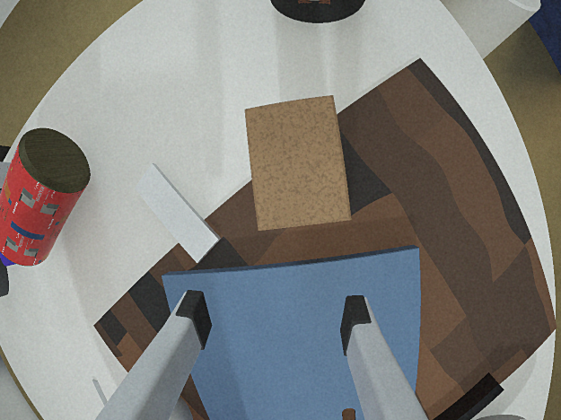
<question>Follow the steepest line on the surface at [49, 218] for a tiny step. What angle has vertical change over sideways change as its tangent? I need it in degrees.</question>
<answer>About 82 degrees</answer>
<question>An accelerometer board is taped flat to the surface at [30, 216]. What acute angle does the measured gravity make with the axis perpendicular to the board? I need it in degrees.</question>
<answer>About 54 degrees</answer>
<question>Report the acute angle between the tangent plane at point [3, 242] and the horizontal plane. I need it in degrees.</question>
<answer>About 26 degrees</answer>
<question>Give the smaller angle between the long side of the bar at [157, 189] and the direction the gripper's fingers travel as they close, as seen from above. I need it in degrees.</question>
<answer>About 44 degrees</answer>
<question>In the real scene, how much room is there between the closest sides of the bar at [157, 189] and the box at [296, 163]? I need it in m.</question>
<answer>About 0.049m</answer>
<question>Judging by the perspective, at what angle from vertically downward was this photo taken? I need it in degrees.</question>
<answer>About 9 degrees</answer>
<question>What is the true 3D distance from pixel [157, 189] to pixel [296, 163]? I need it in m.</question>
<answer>About 0.131m</answer>
